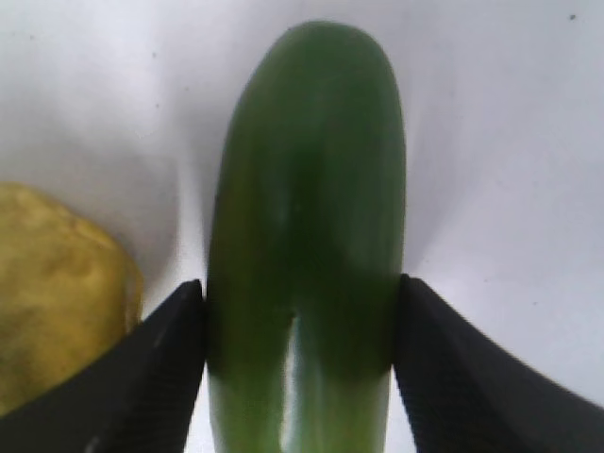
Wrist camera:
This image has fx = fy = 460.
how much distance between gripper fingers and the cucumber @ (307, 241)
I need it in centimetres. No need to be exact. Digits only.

3

